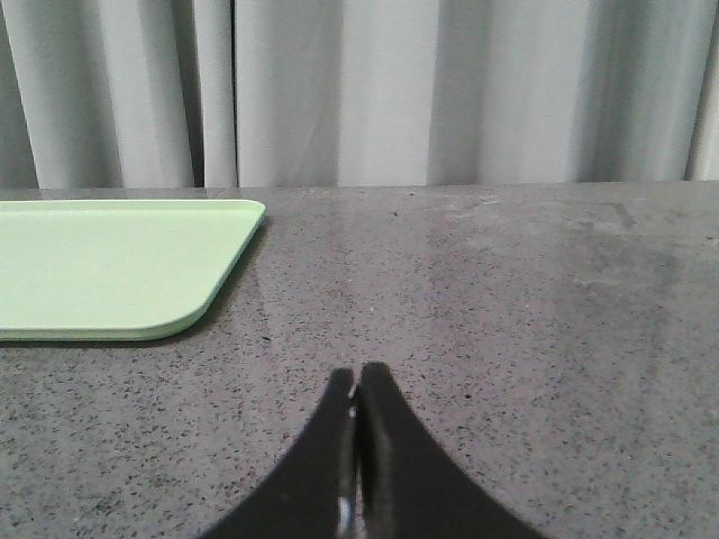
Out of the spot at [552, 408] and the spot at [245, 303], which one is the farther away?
spot at [245, 303]

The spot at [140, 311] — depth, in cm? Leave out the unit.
36

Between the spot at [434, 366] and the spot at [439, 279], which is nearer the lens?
spot at [434, 366]

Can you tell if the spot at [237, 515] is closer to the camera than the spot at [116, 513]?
Yes

